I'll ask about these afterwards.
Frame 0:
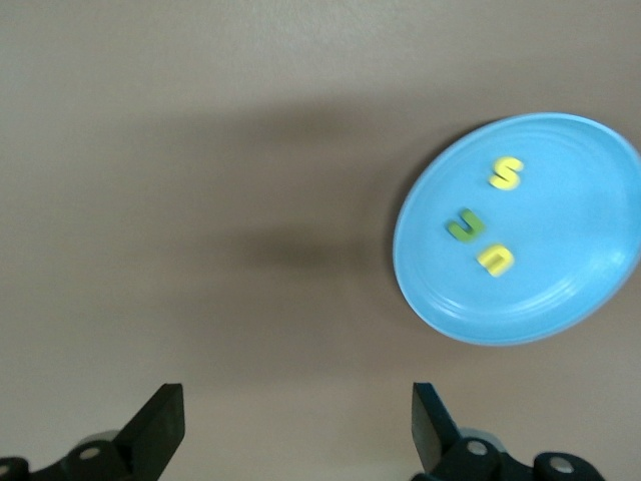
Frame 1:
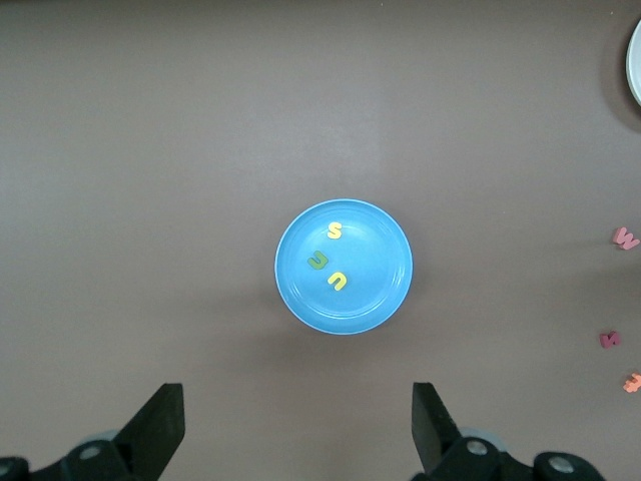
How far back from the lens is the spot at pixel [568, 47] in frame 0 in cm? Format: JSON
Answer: {"value_cm": 26.6}
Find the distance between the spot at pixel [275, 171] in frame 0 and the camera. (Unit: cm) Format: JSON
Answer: {"value_cm": 29.8}
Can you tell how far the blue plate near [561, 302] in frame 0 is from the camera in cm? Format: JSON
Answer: {"value_cm": 33.6}
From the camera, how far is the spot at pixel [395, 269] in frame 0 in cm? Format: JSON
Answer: {"value_cm": 30.6}
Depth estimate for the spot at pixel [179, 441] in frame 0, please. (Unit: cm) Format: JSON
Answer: {"value_cm": 14.7}
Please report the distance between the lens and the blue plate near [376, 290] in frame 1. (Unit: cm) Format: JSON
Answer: {"value_cm": 57.7}
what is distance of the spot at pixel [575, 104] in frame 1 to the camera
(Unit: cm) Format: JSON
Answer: {"value_cm": 56.0}
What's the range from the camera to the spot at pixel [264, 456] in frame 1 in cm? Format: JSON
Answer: {"value_cm": 60.9}
